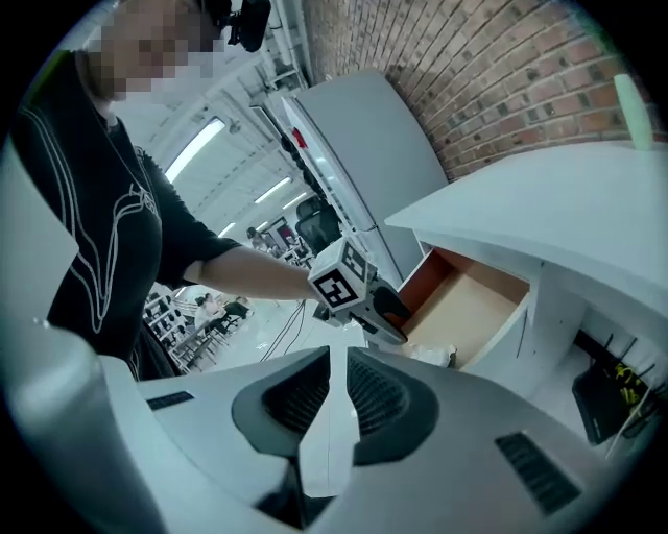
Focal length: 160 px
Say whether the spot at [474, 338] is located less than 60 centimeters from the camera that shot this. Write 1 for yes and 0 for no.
1
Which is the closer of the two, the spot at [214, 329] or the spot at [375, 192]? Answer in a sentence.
That's the spot at [375, 192].
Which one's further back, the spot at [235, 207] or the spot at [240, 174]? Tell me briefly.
Farther: the spot at [235, 207]
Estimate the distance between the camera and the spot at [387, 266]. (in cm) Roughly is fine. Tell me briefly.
Maybe 90 centimeters.
